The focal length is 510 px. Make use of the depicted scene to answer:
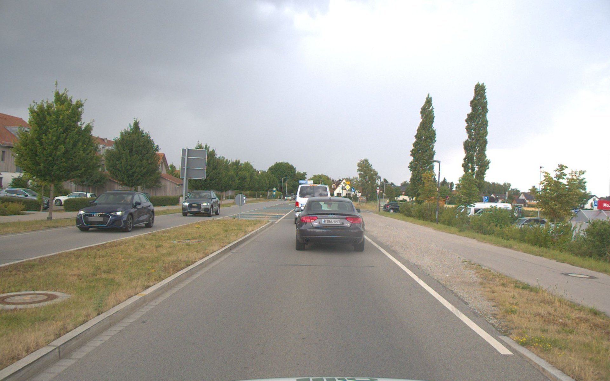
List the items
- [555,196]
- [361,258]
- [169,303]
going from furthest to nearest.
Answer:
[555,196], [361,258], [169,303]

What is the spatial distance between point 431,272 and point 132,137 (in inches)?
1328

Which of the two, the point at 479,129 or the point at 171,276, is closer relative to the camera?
the point at 171,276

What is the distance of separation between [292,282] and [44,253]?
6913 millimetres

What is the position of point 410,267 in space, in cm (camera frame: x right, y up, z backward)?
(209, -160, -1072)

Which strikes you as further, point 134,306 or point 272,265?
point 272,265

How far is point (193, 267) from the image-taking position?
949cm

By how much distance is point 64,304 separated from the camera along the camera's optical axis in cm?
642

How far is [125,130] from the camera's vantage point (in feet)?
133

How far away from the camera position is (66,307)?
6242 mm

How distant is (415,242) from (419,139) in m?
53.3

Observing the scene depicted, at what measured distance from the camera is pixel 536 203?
2740 cm

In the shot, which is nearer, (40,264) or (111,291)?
(111,291)

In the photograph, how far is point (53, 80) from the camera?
1105 inches

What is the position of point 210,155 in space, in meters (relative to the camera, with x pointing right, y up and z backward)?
(-12.27, 3.75, -63.36)

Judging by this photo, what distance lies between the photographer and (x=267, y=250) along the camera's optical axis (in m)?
13.6

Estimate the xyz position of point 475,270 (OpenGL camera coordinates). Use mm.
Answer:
(3746, -1785, -11640)

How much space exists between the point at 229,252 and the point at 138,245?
2373 millimetres

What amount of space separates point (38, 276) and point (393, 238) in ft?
43.3

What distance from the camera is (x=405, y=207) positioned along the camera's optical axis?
5498cm

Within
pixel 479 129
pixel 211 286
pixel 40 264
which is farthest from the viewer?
pixel 479 129

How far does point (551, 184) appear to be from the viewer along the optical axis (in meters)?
27.2

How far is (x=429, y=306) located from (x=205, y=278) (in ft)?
12.8
